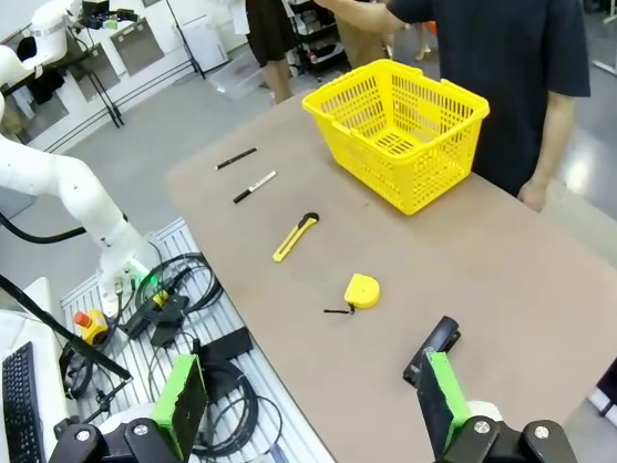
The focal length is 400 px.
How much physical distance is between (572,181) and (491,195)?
1561 millimetres

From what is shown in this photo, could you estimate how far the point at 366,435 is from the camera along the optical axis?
0.556 metres

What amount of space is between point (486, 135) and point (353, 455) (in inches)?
30.73

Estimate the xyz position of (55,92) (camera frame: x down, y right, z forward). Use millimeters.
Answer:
(-1463, -2631, 3445)

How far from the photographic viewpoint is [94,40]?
133.80 inches

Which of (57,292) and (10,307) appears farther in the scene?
(57,292)

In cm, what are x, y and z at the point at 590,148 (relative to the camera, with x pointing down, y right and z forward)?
(-51.8, 174.4, 201.9)

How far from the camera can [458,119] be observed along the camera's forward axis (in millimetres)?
802

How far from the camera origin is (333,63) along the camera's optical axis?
3.319m

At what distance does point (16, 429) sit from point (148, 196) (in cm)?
219.5

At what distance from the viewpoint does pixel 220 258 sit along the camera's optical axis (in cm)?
89.1

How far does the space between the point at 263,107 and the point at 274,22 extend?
98.9cm

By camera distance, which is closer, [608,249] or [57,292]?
[608,249]

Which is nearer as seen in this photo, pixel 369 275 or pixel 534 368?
pixel 534 368

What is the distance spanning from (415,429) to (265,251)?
0.486 meters

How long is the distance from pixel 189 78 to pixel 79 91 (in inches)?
49.28

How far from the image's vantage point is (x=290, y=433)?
72.3 cm

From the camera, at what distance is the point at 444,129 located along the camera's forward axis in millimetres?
856

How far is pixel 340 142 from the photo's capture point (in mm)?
862

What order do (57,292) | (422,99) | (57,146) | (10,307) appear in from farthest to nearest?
(57,146) > (57,292) > (10,307) > (422,99)

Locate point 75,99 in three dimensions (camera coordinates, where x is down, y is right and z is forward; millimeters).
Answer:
(-1415, -2463, 3616)

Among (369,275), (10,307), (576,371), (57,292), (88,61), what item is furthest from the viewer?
(88,61)

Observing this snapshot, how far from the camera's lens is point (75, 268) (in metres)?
2.489
